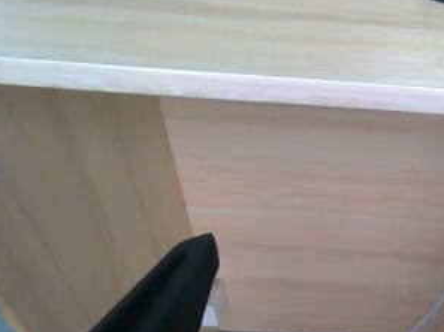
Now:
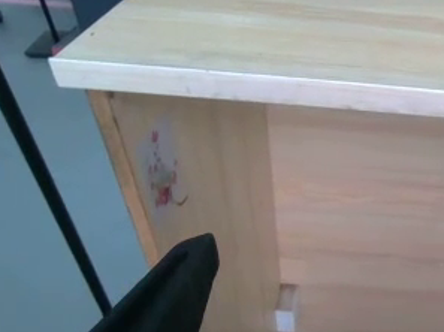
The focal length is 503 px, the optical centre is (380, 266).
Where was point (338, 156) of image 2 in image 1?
[236, 149]
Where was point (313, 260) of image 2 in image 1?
[230, 254]
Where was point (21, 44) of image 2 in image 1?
out of view
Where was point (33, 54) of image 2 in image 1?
hidden
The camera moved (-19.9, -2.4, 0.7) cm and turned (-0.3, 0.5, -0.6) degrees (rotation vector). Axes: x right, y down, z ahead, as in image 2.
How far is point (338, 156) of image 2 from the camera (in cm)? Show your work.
Match in image 1: (236, 149)
Lens distortion: small
Without the rotation = (236, 149) rotated by (0.3, -0.5, 0.6) degrees = (232, 144)
Disparity in x = 232 − 338 = -106 px
Pixels from centre = 232 − 380 = -148 px
Depth = (focal length × move right − pixels from centre × move ahead) / disparity = (503 × (-19.9) − (-148) × 0.7) / (-106) = (-10009.7 − (-103.6)) / (-106) = -9906.1 / (-106) = 93.5 cm
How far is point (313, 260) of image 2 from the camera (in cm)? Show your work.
Match in image 1: (230, 254)
Lens distortion: small
Without the rotation = (230, 254) rotated by (0.3, -0.5, 0.6) degrees = (225, 250)
Disparity in x = 225 − 313 = -88 px
Pixels from centre = 225 − 380 = -155 px
Depth = (focal length × move right − pixels from centre × move ahead) / disparity = (503 × (-19.9) − (-155) × 0.7) / (-88) = (-10009.7 − (-108.5)) / (-88) = -9901.2 / (-88) = 112.5 cm
